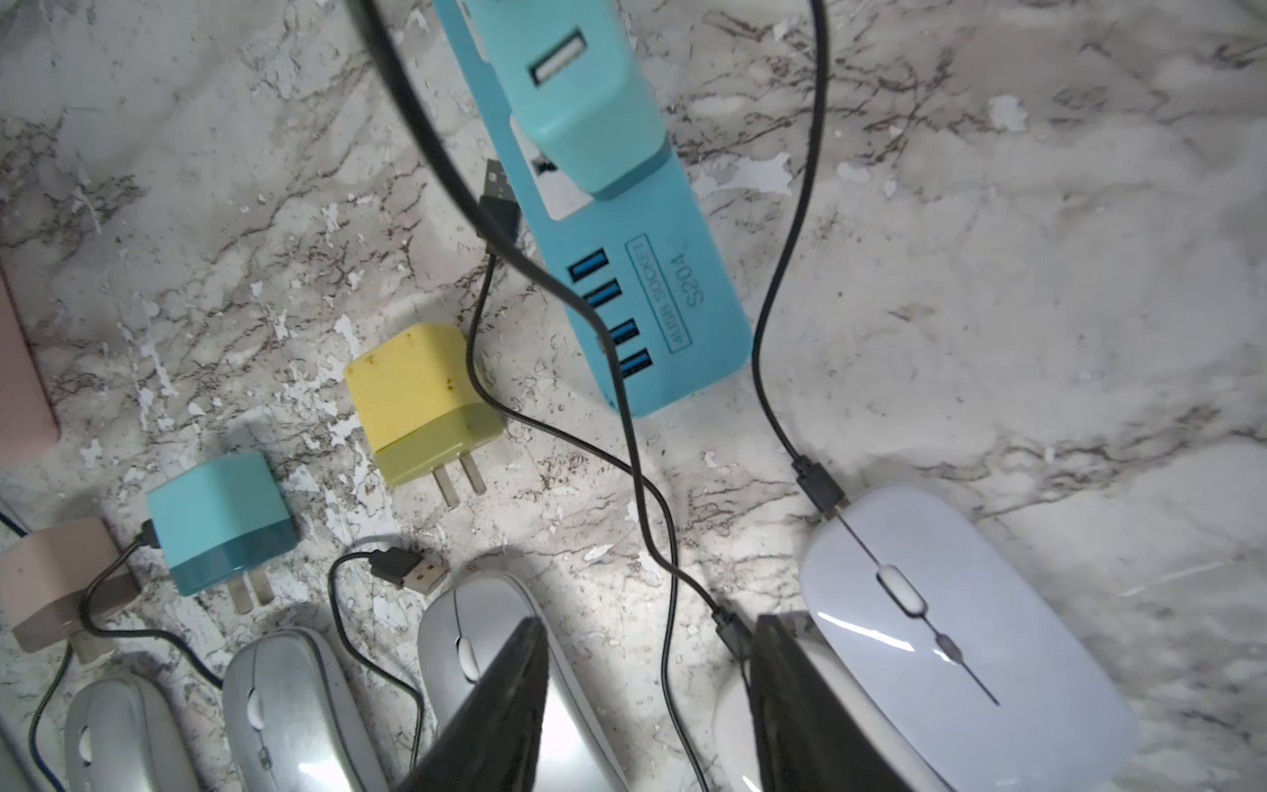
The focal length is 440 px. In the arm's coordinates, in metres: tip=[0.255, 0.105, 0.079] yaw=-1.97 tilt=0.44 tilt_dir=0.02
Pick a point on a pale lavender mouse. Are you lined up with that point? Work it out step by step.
Pale lavender mouse: pixel (959, 631)
Where the gripper would land: (675, 524)
Gap right in the image ≈ 0.090 m
Gap up in the image ≈ -0.022 m
Image right, in the arm's axes = (cos(yaw), sin(yaw)) = (cos(-1.97), sin(-1.97)) = (-0.389, -0.921)
Image up, in the arm's axes = (-sin(yaw), cos(yaw)) = (0.921, -0.389)
Move = gap right * image right + gap up * image up = 0.090 * (-0.389, -0.921) + (-0.022) * (0.921, -0.389) = (-0.055, -0.074) m
New position = tip + move = (0.255, 0.105) + (-0.055, -0.074) = (0.200, 0.031) m
Length of the move = sqrt((-0.055)^2 + (-0.074)^2) = 0.092 m
Lined up (within 0.02 m)? 0.092 >= 0.02, so no
